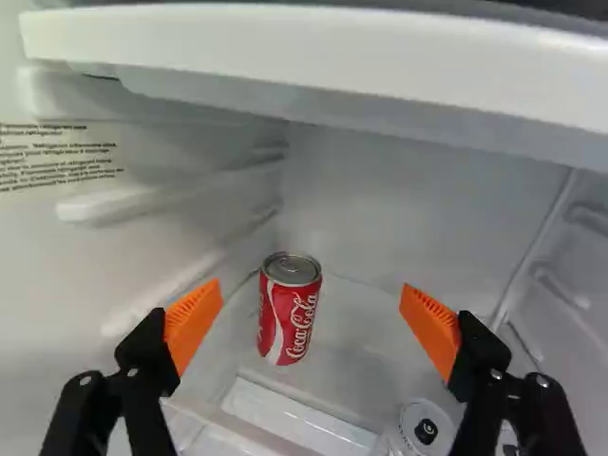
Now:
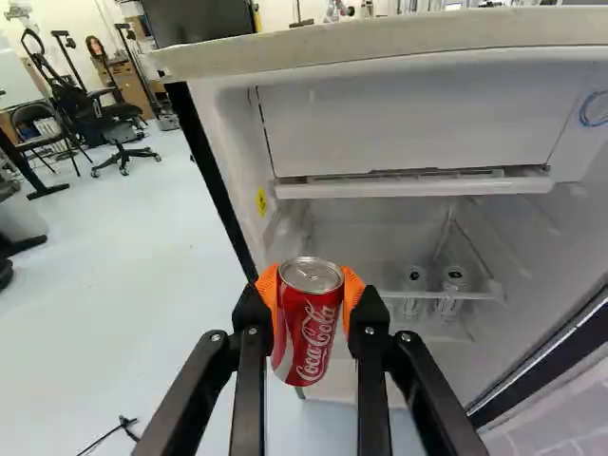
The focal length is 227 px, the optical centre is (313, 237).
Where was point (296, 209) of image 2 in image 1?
[215, 203]
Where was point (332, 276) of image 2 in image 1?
moved
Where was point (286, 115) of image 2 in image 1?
out of view
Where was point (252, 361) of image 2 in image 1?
on the gripper
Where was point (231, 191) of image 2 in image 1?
out of view
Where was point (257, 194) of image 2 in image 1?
out of view
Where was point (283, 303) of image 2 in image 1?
moved
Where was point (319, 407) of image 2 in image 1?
out of view
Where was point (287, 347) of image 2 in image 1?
moved
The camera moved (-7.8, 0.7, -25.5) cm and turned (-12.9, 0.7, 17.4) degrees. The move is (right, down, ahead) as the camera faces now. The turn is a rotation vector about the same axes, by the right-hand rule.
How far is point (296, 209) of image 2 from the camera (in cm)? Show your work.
Same point in image 1: (215, 203)
Lens distortion: small
Without the rotation = (215, 203) rotated by (12.9, -0.7, -17.4) degrees = (193, 182)
Parallax in x = 193 - 296 = -103 px
Pixels from centre = 193 - 313 = -120 px
Depth = (focal length * move right - pixels from centre * move ahead) / parallax = (227 * (-7.8) - (-120) * (-25.5)) / (-103) = (-1770.6 - 3060) / (-103) = -4830.6 / (-103) = 46.9 cm
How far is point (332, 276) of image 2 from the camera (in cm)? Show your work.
Same point in image 1: it moved, so can't triangulate
Estimated depth ≈ 18.4 cm
